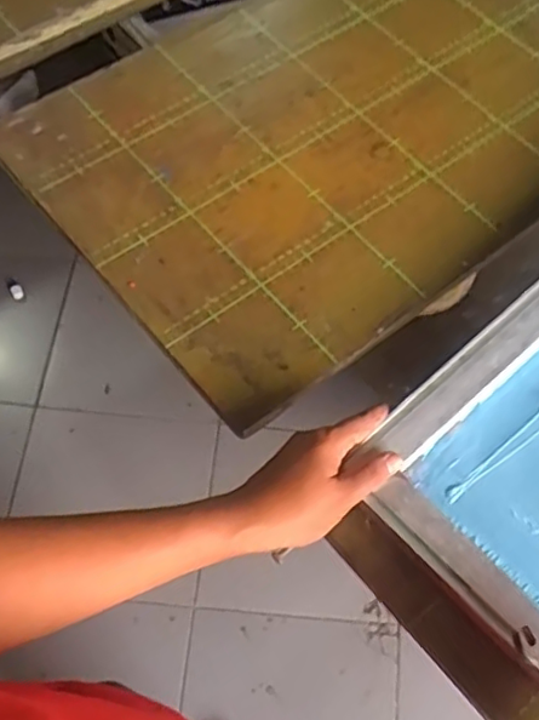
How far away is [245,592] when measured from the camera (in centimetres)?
137.5

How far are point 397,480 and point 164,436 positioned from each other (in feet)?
3.605

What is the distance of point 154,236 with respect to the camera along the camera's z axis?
0.639m

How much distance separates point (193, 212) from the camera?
2.142 feet

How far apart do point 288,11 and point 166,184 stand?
0.267 m

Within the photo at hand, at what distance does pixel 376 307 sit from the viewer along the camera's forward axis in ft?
1.980

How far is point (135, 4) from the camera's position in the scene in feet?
2.692

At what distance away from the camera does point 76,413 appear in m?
1.567

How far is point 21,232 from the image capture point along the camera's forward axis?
1710 mm

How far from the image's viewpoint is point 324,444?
487 mm

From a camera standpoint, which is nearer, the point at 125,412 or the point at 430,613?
the point at 430,613

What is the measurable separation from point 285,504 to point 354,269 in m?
0.243

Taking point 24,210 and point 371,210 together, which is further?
point 24,210

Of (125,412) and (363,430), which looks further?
(125,412)

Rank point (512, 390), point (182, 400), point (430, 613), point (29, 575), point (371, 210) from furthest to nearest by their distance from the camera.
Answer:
1. point (182, 400)
2. point (371, 210)
3. point (512, 390)
4. point (430, 613)
5. point (29, 575)

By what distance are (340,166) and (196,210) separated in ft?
0.471

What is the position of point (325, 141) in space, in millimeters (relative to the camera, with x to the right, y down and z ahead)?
(54, -207, 702)

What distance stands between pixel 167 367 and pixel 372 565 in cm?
112.1

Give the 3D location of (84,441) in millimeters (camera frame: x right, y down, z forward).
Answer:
(-401, 179, 1548)

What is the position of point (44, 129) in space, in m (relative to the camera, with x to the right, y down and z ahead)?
(-0.209, -0.212, 0.696)

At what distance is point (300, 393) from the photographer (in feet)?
1.869

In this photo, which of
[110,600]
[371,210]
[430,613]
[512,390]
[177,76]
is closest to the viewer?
[110,600]

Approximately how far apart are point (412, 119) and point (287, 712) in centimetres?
104.5
